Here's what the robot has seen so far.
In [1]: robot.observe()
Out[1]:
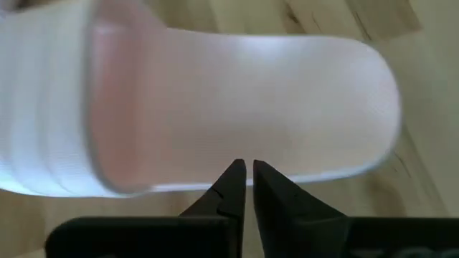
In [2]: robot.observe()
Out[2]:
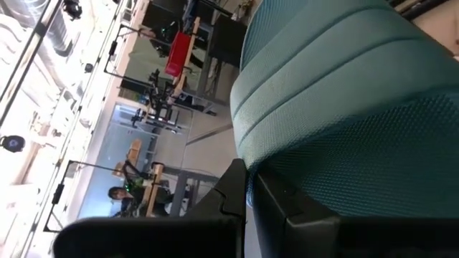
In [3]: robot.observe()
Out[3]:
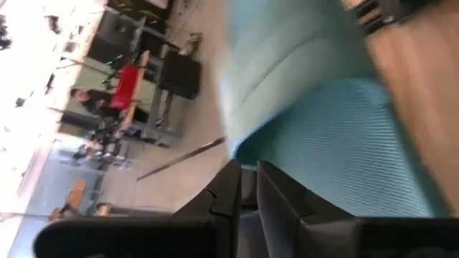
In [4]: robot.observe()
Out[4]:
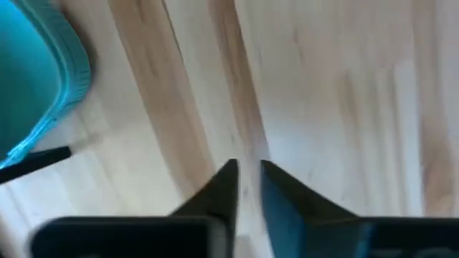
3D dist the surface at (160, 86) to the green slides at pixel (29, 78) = 0.108 metres
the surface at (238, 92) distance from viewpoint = 0.150 metres
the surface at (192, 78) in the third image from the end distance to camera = 3.457 metres
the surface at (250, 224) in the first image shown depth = 0.131 metres
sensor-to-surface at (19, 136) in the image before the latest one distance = 3.520 metres
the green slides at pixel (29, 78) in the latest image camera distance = 0.179 metres
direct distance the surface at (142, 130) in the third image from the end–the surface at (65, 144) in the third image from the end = 1.240 metres
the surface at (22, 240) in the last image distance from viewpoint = 0.305 metres
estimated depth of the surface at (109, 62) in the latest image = 0.169 metres
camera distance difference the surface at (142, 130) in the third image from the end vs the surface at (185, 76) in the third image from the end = 1.022 metres
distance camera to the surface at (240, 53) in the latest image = 0.141 metres
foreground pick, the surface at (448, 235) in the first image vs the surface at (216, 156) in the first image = the surface at (448, 235) in the first image
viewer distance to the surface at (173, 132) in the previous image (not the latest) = 3.423 metres
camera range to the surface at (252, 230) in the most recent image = 0.187 metres
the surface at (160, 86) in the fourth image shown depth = 0.164 metres
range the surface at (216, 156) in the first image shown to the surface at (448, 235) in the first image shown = 0.111 metres
